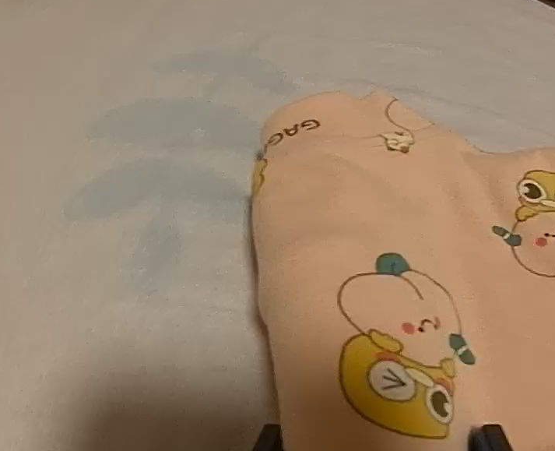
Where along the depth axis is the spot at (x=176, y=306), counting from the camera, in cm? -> 14.3 centimetres
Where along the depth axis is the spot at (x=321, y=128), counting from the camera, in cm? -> 14.4 centimetres
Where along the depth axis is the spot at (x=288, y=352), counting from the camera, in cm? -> 9.6 centimetres
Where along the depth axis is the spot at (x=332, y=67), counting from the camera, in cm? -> 23.4 centimetres
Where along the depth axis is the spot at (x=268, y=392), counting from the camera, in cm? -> 12.5 centimetres
